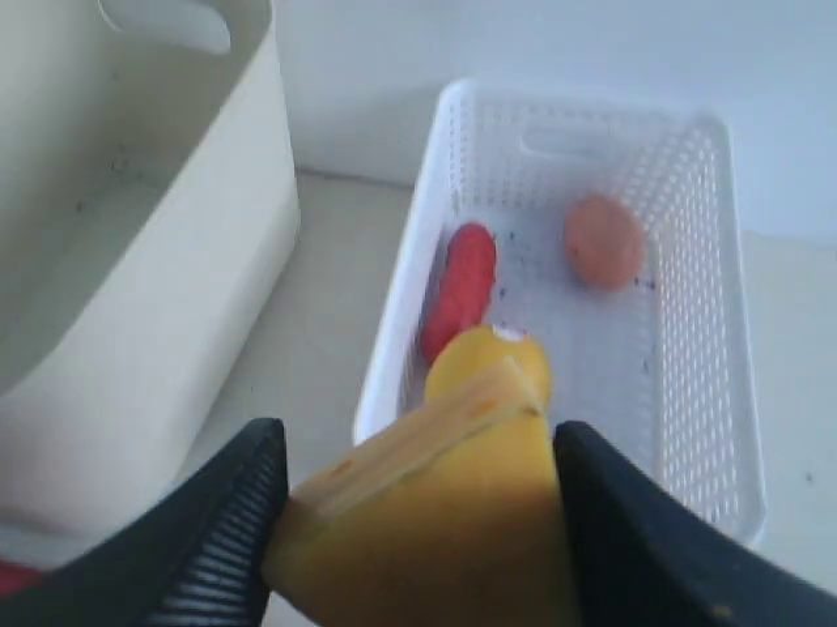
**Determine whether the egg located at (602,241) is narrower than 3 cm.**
Nope

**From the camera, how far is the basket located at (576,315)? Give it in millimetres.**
Approx. 364 mm

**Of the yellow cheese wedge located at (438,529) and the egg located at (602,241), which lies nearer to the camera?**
The yellow cheese wedge

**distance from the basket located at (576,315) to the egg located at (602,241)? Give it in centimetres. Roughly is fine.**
Approx. 4 cm

